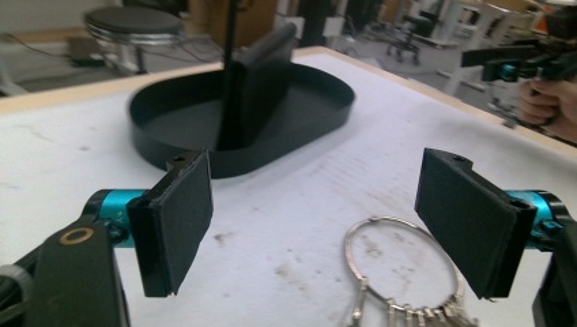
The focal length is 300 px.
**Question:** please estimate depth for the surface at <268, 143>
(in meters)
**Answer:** about 0.271m

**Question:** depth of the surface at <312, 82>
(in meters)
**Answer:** about 0.461m

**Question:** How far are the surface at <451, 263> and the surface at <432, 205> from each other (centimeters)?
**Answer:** about 16.7cm

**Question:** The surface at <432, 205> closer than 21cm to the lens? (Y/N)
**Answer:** Y

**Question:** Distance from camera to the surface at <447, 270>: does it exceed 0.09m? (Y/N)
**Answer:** Y

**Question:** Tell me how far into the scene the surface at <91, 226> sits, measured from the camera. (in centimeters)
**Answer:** about 6.4cm

